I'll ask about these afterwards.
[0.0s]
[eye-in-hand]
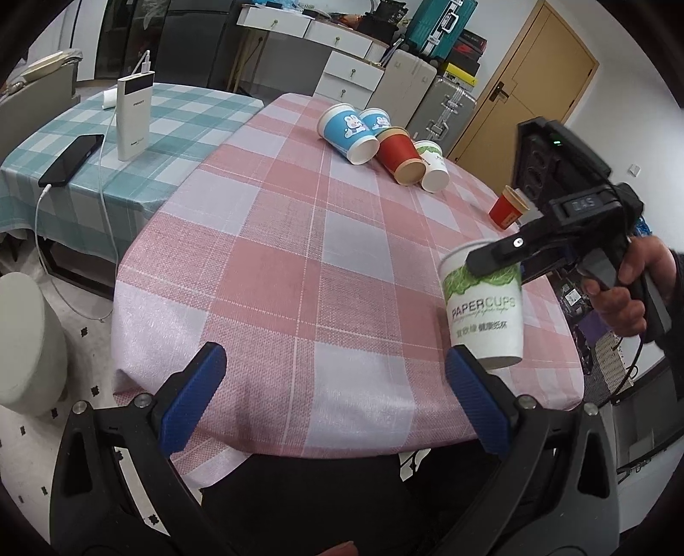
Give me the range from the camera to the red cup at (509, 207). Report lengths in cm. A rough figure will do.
46 centimetres
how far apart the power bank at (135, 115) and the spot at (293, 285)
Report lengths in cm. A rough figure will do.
41 centimetres
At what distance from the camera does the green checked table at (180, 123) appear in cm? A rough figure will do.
45 centimetres
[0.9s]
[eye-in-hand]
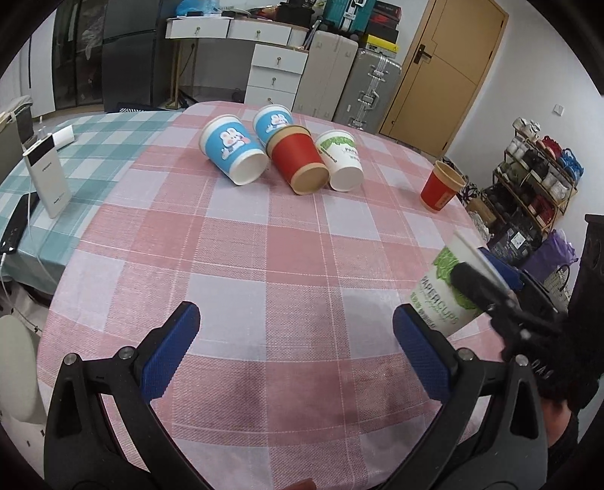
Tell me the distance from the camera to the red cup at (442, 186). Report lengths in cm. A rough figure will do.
36 centimetres
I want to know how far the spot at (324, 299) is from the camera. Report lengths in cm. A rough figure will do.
23 centimetres
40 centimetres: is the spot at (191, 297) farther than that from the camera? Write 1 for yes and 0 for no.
0
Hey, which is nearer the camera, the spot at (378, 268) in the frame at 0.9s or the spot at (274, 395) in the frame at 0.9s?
the spot at (274, 395) in the frame at 0.9s
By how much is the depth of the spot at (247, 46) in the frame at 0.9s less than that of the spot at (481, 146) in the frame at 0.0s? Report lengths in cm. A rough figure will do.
64 centimetres
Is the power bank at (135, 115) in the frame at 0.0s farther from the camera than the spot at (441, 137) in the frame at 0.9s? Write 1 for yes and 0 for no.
0
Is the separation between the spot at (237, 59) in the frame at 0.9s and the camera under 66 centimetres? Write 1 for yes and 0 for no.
0
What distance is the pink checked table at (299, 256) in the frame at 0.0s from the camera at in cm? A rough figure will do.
22 centimetres
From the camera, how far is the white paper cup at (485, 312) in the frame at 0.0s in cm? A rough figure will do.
17 centimetres
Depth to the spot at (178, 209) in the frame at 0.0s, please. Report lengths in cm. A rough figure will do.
20 centimetres
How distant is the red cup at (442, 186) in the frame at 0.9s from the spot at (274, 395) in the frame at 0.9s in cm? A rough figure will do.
42 centimetres
